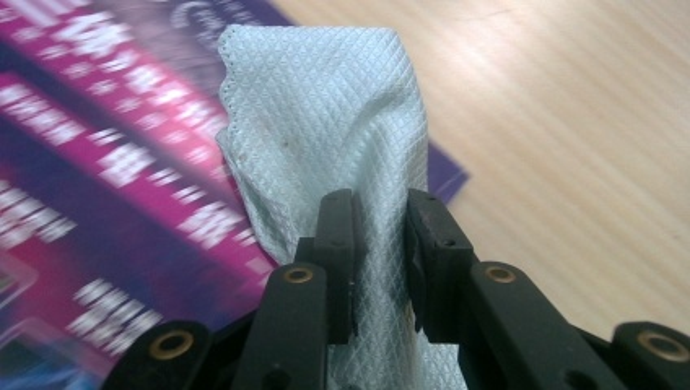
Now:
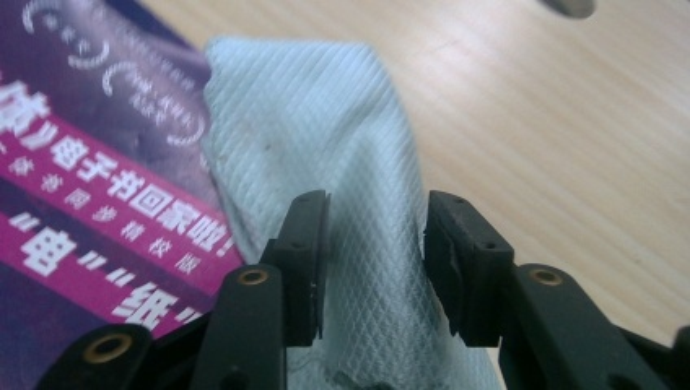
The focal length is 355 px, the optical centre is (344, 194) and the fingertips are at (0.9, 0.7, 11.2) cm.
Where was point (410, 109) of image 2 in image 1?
[459, 74]
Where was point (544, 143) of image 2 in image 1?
[590, 116]
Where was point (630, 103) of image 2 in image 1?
[680, 84]
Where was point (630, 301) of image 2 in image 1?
[667, 274]
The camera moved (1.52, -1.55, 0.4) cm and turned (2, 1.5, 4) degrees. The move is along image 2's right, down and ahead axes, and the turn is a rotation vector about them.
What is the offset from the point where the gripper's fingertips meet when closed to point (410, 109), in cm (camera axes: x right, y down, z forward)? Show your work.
Same point in image 1: (459, 74)
Lens distortion: small
Corrected for the turn = (459, 74) rotated by (-2, -1.5, -4) degrees = (440, 81)
Shift in x = 440 - 410 = 30 px
Pixels from centre = 440 - 344 = 96 px
Depth = (focal length * move right - pixels from centre * move ahead) / shift = (355 * 1.52 - 96 * 0.4) / 30 = (539.6 - 38.4) / 30 = 501.2 / 30 = 16.7 cm
Right of the camera = (x - centre x) * depth / focal length = (410 - 344) * 16.7 / 355 = 3.1 cm
Down from the camera = (y - centre y) * depth / focal length = (109 - 194) * 16.7 / 355 = -4.0 cm
From the fingertips = (right, down, depth) - fingertips = (3.1, -4.0, 16.7) - (0.9, 0.7, 11.2) = (2.2, -4.7, 5.5) cm
Between the fingers? no
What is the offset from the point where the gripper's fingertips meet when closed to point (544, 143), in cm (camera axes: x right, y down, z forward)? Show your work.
Same point in image 1: (590, 116)
Lens distortion: small
Corrected for the turn = (590, 116) rotated by (-2, -1.5, -4) degrees = (569, 114)
Shift in y = 114 - 143 = -29 px
Pixels from centre = 114 - 194 = -80 px
Depth = (focal length * move down - pixels from centre * move ahead) / shift = (355 * (-1.55) - (-80) * 0.4) / (-29) = (-550.25 - (-32)) / (-29) = -518.25 / (-29) = 17.9 cm
Right of the camera = (x - centre x) * depth / focal length = (544 - 344) * 17.9 / 355 = 10.1 cm
Down from the camera = (y - centre y) * depth / focal length = (143 - 194) * 17.9 / 355 = -2.6 cm
From the fingertips = (right, down, depth) - fingertips = (10.1, -2.6, 17.9) - (0.9, 0.7, 11.2) = (9.2, -3.3, 6.7) cm
Between the fingers? no
